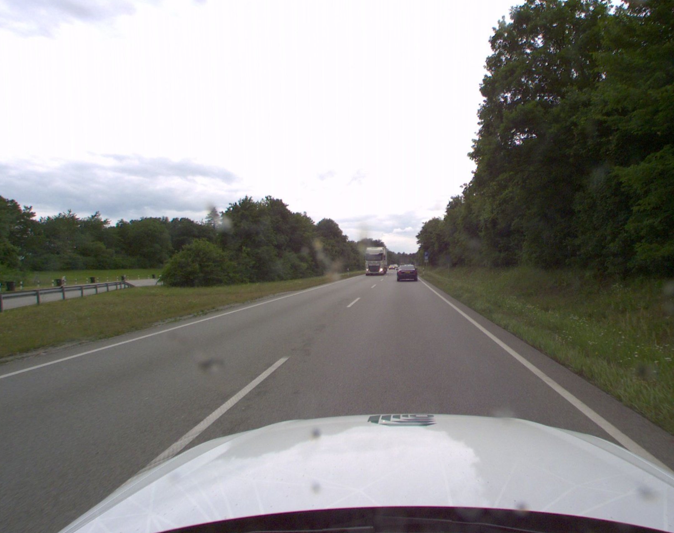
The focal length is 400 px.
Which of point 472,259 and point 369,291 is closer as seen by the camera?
point 369,291

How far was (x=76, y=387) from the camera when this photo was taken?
578cm

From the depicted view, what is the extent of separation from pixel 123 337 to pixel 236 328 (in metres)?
2.35

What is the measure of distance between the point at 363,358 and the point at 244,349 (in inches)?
95.0

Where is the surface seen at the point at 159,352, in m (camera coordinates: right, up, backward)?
(-3.15, -1.53, -7.92)

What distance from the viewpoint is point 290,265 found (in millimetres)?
63465

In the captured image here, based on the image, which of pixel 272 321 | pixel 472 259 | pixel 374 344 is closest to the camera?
pixel 374 344

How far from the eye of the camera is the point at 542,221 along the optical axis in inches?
764

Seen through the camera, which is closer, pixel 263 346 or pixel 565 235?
pixel 263 346

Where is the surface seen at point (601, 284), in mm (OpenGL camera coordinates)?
(9173, -613, -12852)

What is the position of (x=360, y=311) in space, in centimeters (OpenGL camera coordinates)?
(83, -144, -1308)

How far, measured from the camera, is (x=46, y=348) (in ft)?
29.5

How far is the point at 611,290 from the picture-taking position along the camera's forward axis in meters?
11.6

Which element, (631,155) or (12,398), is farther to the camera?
(631,155)

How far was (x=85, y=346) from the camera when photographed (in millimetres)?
8783

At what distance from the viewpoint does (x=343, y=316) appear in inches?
470

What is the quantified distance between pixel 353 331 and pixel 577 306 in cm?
708

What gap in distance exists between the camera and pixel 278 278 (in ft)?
191

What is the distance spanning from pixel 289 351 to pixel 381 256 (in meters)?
52.7

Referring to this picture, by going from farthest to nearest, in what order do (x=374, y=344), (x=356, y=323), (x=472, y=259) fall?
1. (x=472, y=259)
2. (x=356, y=323)
3. (x=374, y=344)

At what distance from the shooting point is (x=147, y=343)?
8.88 meters

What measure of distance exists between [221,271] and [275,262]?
11576 mm

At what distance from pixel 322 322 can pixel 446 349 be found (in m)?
4.66
